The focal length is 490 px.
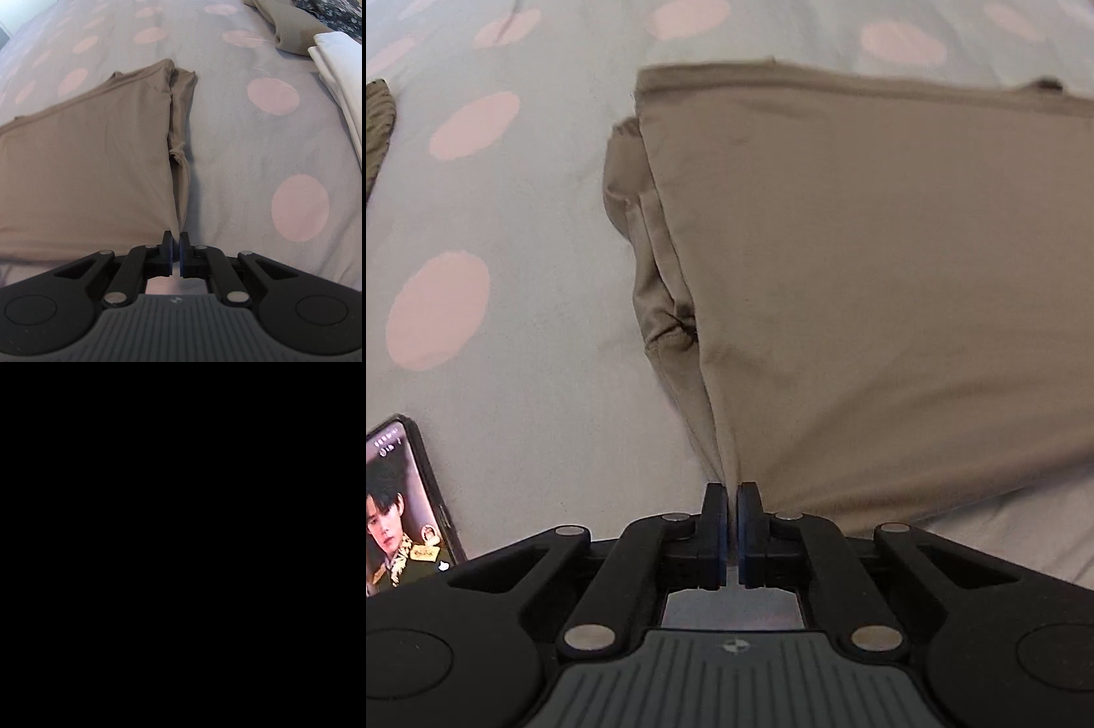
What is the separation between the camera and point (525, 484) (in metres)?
0.21

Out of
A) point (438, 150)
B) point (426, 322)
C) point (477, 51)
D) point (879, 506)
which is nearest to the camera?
point (879, 506)

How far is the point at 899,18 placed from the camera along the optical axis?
33.2cm

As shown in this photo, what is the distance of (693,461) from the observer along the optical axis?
211 mm

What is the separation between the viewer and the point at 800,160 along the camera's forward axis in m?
0.24

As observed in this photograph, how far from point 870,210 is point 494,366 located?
0.668 ft

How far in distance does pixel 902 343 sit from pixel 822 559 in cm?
13.6

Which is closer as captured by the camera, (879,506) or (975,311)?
(879,506)

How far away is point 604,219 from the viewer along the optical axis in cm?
25.5

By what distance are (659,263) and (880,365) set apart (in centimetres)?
10.7

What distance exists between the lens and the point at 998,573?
75 mm

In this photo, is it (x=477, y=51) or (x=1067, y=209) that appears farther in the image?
(x=477, y=51)

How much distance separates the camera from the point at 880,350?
0.20 meters

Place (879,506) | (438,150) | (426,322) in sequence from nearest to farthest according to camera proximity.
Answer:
(879,506) < (426,322) < (438,150)

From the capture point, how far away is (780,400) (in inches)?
7.50

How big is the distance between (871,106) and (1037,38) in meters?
0.28

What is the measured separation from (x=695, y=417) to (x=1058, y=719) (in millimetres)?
171

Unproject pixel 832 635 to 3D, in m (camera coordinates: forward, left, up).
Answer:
(0.061, -0.015, -0.039)

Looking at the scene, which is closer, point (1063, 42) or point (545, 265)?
point (545, 265)

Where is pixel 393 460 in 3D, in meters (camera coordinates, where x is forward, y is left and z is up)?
(0.207, 0.175, -0.049)

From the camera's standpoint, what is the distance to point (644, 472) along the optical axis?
21.1cm

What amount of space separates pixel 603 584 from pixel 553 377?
168 millimetres

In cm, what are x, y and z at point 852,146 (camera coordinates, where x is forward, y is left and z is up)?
(24.4, -6.7, 12.0)
